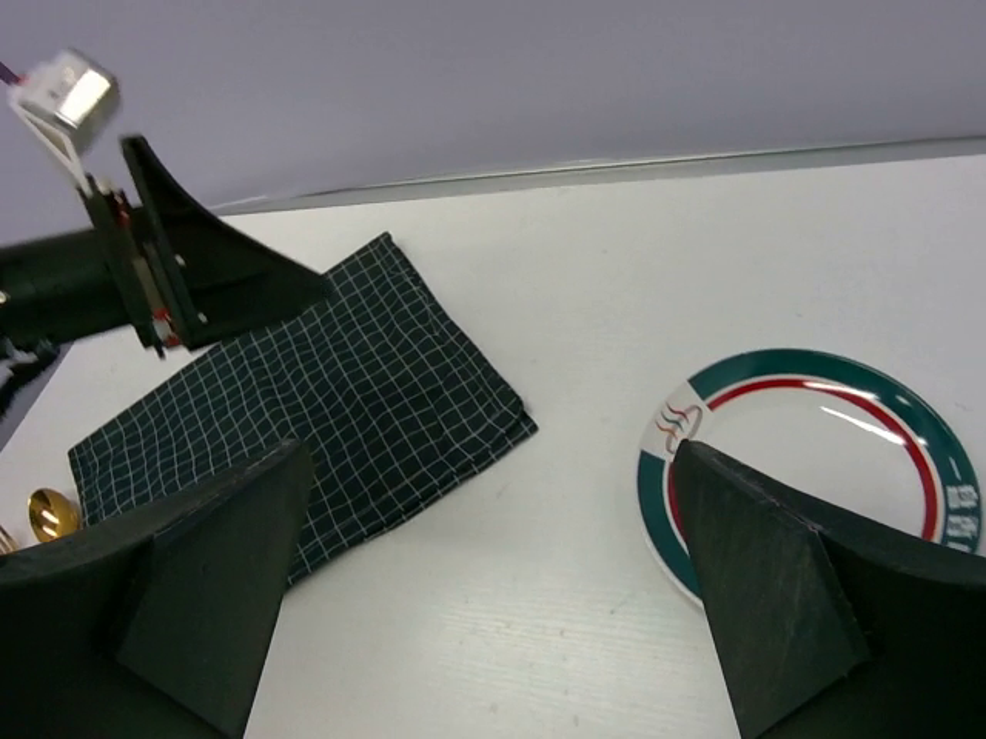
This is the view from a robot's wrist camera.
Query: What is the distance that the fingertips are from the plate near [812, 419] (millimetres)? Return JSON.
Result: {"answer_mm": 351}
